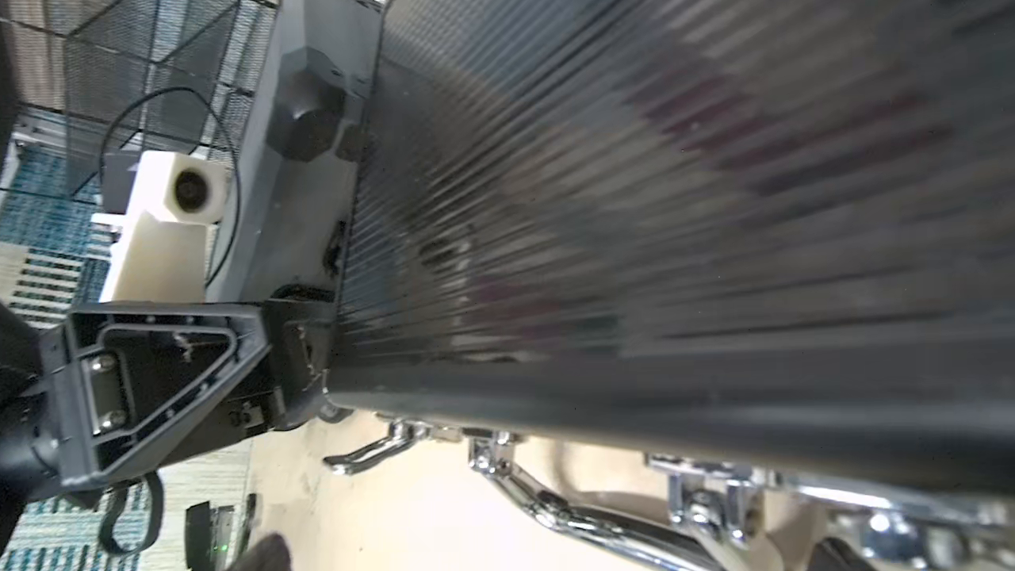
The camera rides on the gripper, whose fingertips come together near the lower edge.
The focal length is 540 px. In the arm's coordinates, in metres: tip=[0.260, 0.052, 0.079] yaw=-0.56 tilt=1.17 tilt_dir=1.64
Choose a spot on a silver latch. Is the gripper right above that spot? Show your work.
Silver latch: at (706, 503)
Spot straight below the gripper: (724, 552)
Gap right in the picture ≈ 0.006 m (measured parallel to the ground, though from here the point appears left of the landing spot)
Gap up in the picture ≈ 0.010 m
Picture right, in the arm's axes = (cos(yaw), sin(yaw)) = (cos(-0.56), sin(-0.56)) = (0.847, -0.531)
Picture up, in the arm's axes = (-sin(yaw), cos(yaw)) = (0.531, 0.847)
Move = gap right · picture right + gap up · picture up = 0.006 · (0.847, -0.531) + 0.010 · (0.531, 0.847) = (0.010, 0.005) m
Target = tip + move = (0.260, 0.052) + (0.010, 0.005) = (0.270, 0.057) m
Distance to move = √(0.010² + 0.005²) = 0.011 m
Lined up (within 0.02 m)? 0.011 < 0.02, so yes
